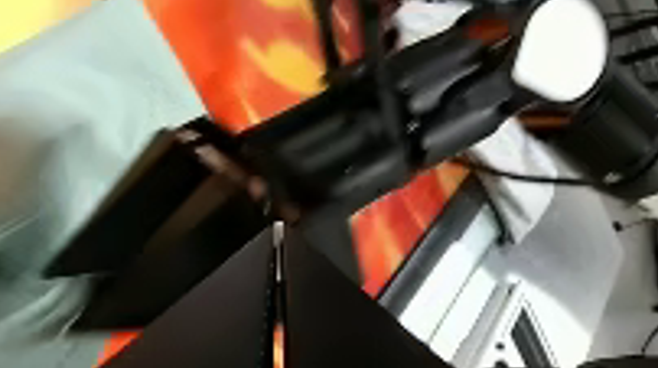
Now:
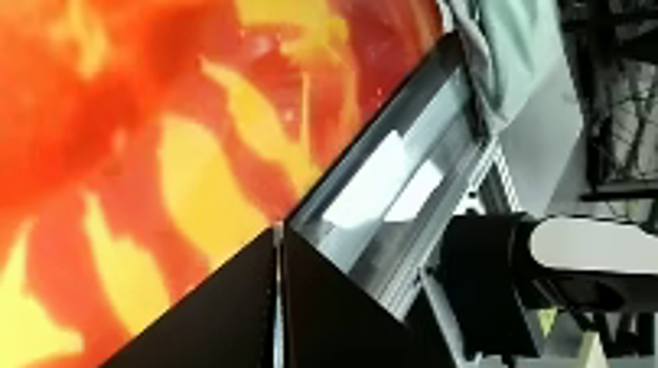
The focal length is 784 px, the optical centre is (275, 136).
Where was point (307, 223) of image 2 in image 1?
out of view
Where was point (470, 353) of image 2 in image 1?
out of view
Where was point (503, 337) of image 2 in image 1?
out of view
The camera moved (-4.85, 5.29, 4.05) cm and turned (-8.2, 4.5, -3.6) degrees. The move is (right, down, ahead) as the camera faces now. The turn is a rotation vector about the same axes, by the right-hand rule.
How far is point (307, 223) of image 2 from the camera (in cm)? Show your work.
In image 1: out of view, so can't triangulate
Depth by eye ≈ 64.1 cm
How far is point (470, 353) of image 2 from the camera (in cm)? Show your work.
In image 1: out of view, so can't triangulate
Depth by eye ≈ 78.2 cm
